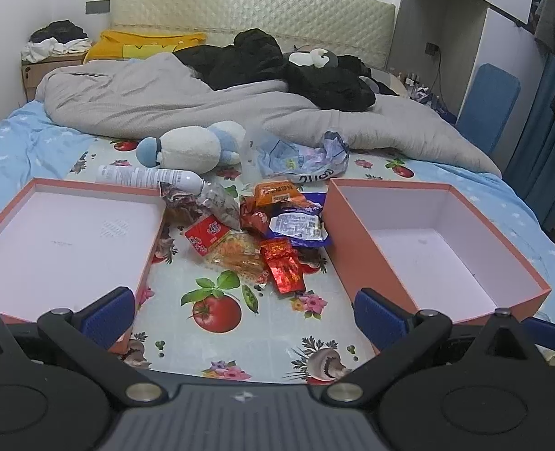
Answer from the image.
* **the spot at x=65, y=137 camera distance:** 794 millimeters
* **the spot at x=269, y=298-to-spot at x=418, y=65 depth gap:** 1600 millimeters
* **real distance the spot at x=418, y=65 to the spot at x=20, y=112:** 2385 millimeters
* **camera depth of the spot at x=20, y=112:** 897 millimeters
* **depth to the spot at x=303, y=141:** 913 millimeters
